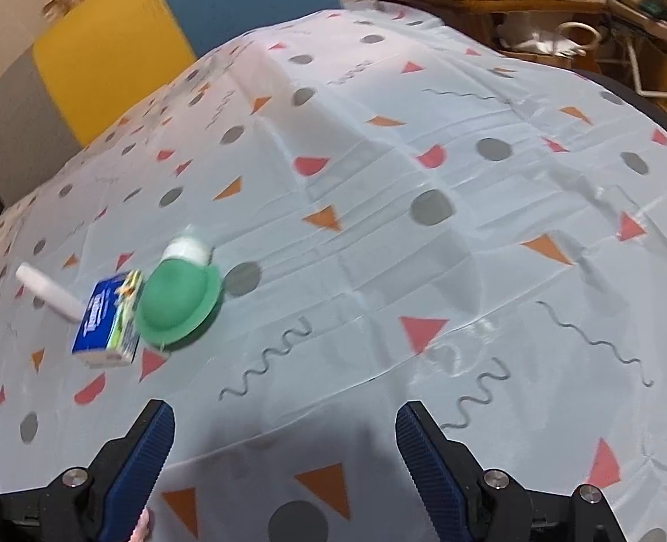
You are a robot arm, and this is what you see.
Let me know the depth of the tissue pack @ [106, 323]. Give it in mm. Digits only.
227

The sponge @ [179, 298] or pixel [207, 24], which one's closer?
sponge @ [179, 298]

From the camera, how far is pixel [576, 185]? Give it in mm. Digits only.
226

